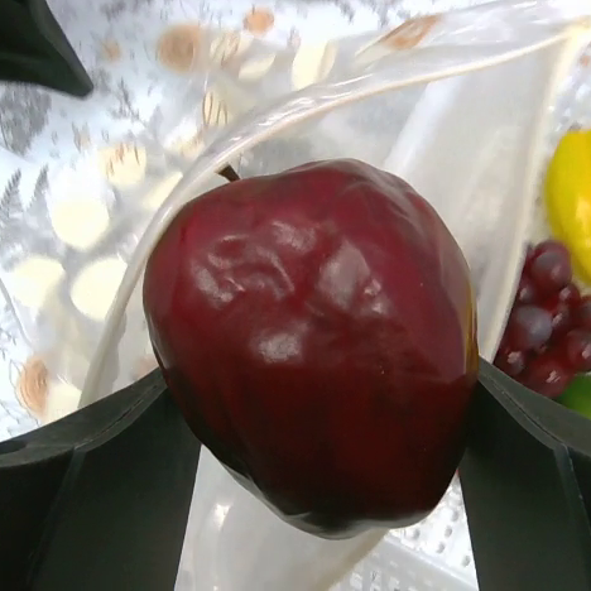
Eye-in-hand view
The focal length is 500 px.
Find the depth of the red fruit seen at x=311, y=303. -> About 0.090 meters
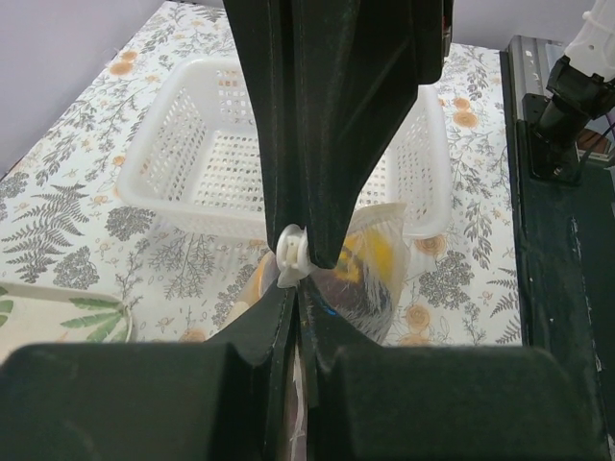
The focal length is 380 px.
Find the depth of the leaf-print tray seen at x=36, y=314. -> About 0.413 meters
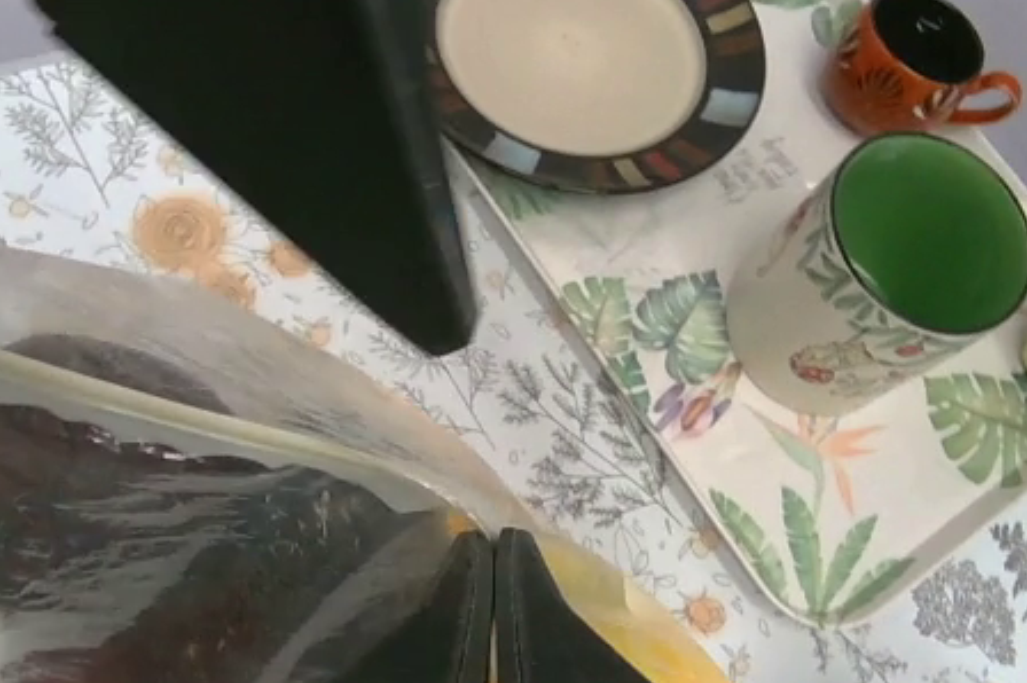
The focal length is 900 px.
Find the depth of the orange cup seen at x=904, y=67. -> About 0.495 meters
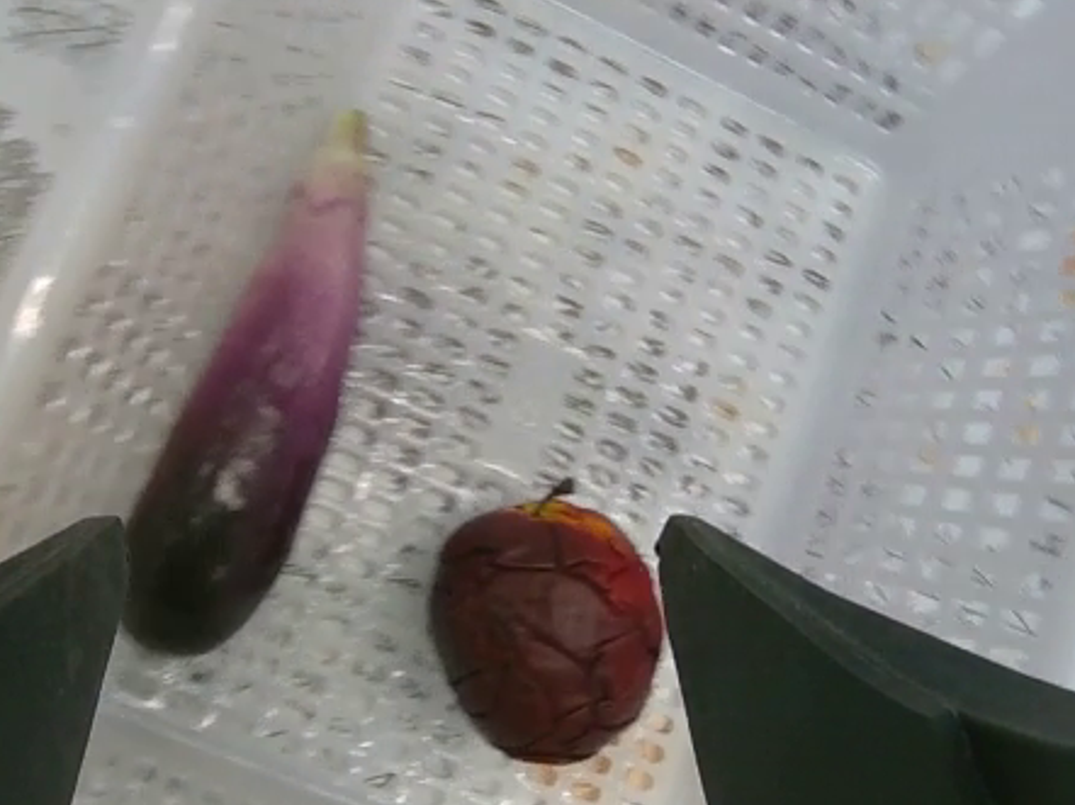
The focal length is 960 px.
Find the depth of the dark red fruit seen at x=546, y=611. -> About 0.250 meters
